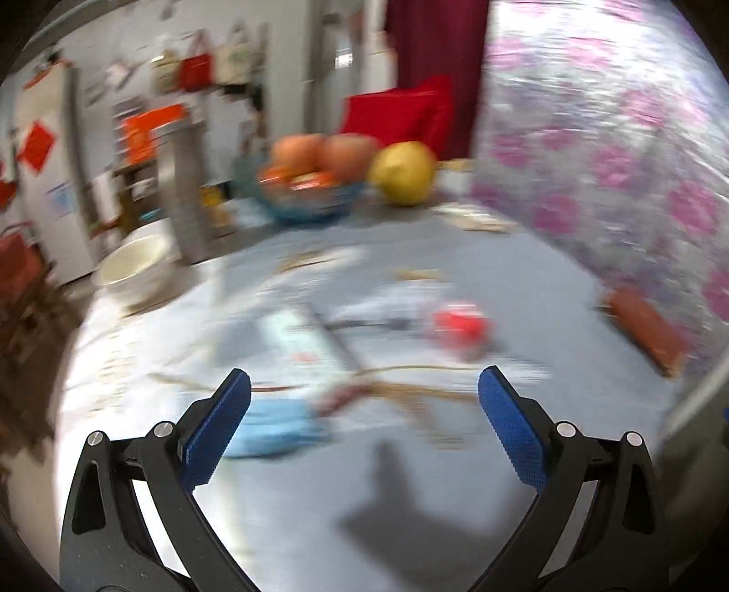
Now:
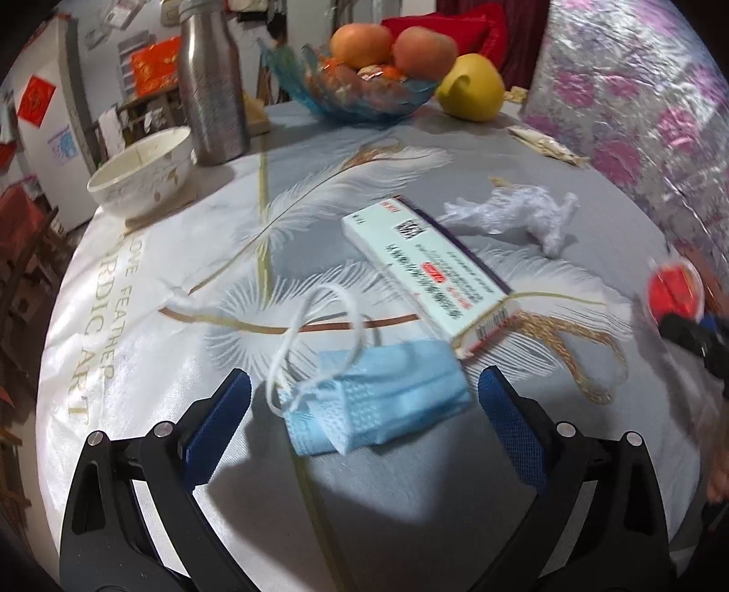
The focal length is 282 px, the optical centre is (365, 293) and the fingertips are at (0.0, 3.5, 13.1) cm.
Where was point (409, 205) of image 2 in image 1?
[311, 308]
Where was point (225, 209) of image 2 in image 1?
[195, 306]
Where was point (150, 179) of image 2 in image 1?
[142, 280]
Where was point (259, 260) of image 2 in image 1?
[212, 347]
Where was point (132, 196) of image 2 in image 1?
[129, 291]
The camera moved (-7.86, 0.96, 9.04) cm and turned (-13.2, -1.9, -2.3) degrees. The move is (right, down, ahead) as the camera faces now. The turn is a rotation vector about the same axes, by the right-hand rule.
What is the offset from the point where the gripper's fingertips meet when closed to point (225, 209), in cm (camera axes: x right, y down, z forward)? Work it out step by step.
Same point in image 1: (195, 306)
Lens distortion: too large to triangulate
Depth: about 20.8 cm
Right of the camera: about -11.7 cm
Down from the camera: about -7.1 cm
From the fingertips = (right, down, depth) - fingertips = (-11.7, -7.1, 20.8) - (0.0, 3.5, 13.1) = (-11.7, -10.6, 7.7) cm
Would the fingertips close on that exact spot? no
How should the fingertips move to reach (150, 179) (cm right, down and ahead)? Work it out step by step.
Same point in image 1: (142, 280)
Lens distortion: too large to triangulate
Depth: about 17.0 cm
Right of the camera: about -18.0 cm
Down from the camera: about -9.6 cm
From the fingertips = (right, down, depth) - fingertips = (-18.0, -9.6, 17.0) - (0.0, 3.5, 13.1) = (-18.0, -13.1, 3.9) cm
Would the fingertips close on that exact spot? no
